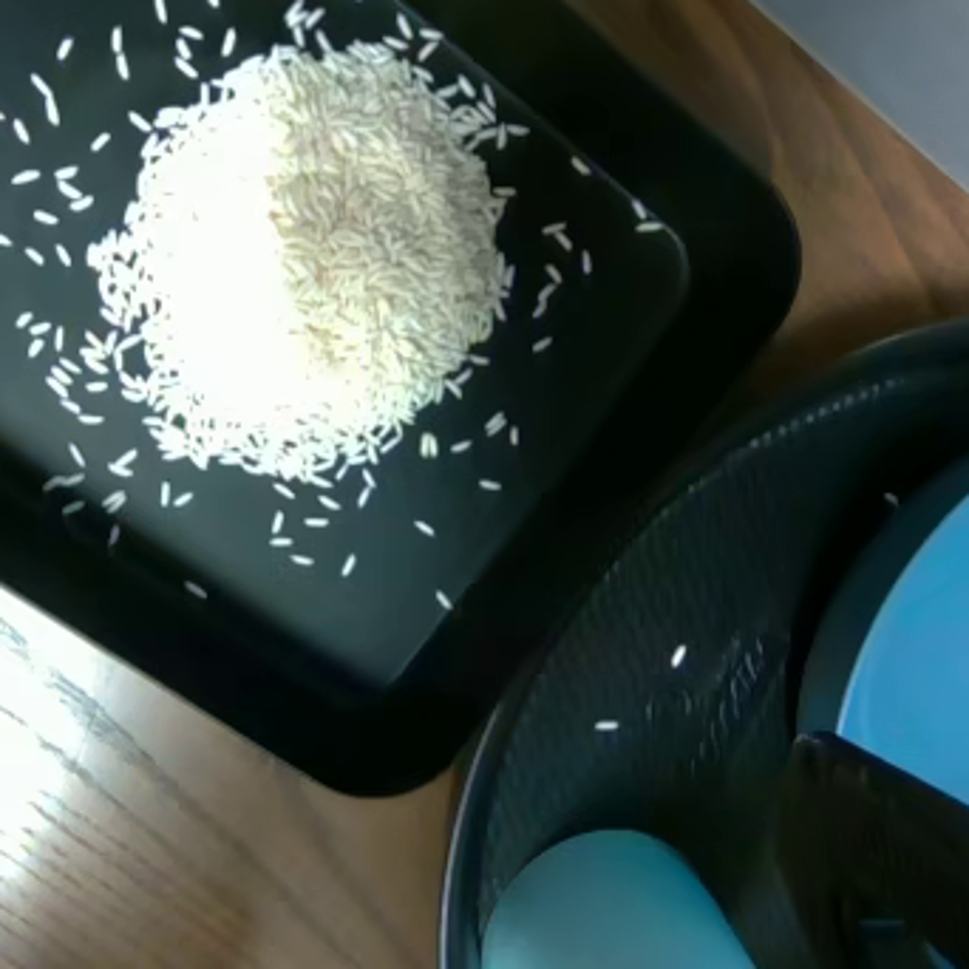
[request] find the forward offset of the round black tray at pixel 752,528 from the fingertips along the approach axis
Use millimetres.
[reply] 169
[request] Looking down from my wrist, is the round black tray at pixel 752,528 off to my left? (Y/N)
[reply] N
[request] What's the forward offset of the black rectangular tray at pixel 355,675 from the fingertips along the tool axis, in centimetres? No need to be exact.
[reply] 14
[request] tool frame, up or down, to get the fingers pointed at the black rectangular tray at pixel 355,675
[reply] down
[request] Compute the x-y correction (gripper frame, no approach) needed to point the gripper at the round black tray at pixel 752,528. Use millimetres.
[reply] right 117, down 68
